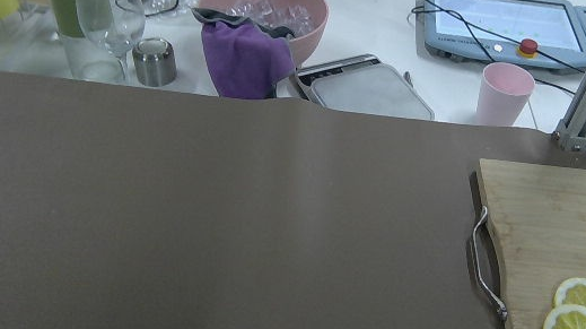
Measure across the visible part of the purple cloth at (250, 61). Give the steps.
Actual span ~ 12.0 cm
Edge pixels: (207, 61), (293, 61)
Span in pixels = 293 - 207 = 86 px
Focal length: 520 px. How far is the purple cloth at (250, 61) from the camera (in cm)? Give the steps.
Depth = focal length * actual span / span in pixels = 520 * 12.0 / 86 = 72.6 cm
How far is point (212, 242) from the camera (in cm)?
47.5
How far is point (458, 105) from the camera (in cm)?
82.7
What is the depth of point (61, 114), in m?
0.572
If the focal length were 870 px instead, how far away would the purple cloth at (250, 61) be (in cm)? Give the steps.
Depth = focal length * actual span / span in pixels = 870 * 12.0 / 86 = 121.4 cm
